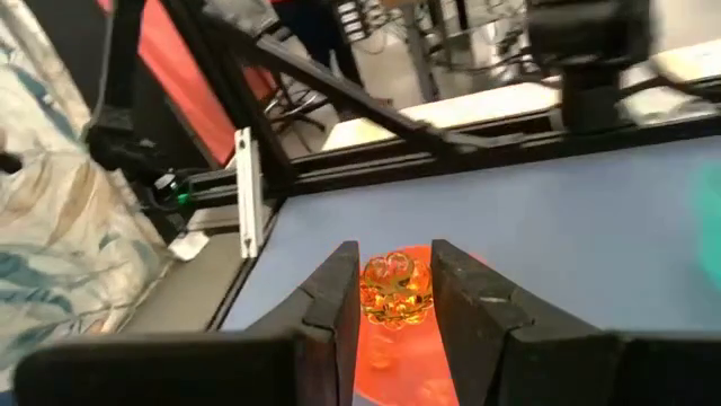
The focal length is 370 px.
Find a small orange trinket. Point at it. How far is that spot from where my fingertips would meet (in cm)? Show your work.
Where the fingertips would meet: at (394, 264), depth ≈ 10.9 cm
Small orange trinket: at (393, 289), depth ≈ 10.6 cm
Ahead = object depth - fingertip depth = 10.6 - 10.9 = -0.3 cm
Right of the fingertips ≈ -0.1 cm
Down from the fingertips ≈ 0.7 cm
Total distance = √(ahead² + right² + down²) = √((-0.3)² + (-0.1)² + 0.7²) = 0.8 cm
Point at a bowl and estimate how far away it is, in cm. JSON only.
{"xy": [384, 360], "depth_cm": 25.8}
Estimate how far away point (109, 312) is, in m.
1.638
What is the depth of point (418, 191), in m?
0.420
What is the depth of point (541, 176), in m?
0.366
